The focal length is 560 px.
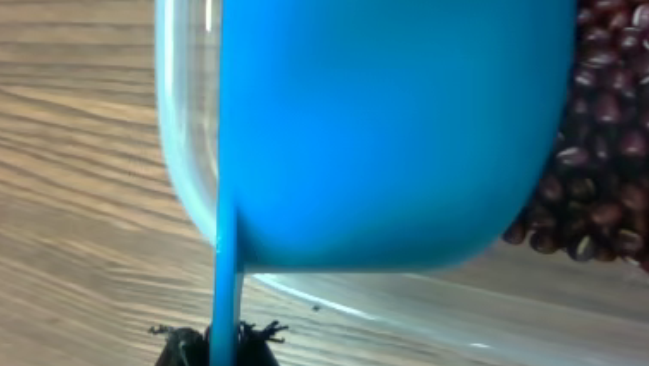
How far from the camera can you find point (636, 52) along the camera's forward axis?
0.437 ft

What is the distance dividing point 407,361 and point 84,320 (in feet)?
0.479

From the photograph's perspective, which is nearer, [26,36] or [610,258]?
[610,258]

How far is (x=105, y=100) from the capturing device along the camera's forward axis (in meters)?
0.209

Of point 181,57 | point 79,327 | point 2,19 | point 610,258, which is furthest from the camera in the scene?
point 79,327

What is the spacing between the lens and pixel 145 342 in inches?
9.63

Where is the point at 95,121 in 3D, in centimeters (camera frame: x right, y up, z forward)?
(-9.3, 2.5, 21.4)

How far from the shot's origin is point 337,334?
21.7 centimetres

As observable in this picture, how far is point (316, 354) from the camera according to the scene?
223 millimetres

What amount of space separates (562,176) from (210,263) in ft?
0.439

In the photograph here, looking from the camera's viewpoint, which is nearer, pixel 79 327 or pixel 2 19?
pixel 2 19

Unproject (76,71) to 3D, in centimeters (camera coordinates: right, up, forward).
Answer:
(-9.9, 4.5, 20.8)

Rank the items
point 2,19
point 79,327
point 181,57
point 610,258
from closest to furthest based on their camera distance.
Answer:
point 181,57 < point 610,258 < point 2,19 < point 79,327

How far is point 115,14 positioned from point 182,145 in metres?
0.100

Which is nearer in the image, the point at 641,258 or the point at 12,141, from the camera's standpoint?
the point at 641,258

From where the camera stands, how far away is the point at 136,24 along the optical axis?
196mm

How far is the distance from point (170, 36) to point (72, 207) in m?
0.144

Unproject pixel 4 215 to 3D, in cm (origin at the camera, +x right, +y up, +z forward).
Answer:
(-15.0, -1.6, 24.3)

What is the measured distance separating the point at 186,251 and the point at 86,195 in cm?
5.1

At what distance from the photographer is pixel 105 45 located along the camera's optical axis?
0.661ft

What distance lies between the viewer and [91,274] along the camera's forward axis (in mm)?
240

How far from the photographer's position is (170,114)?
123 mm

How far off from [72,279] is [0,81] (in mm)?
95
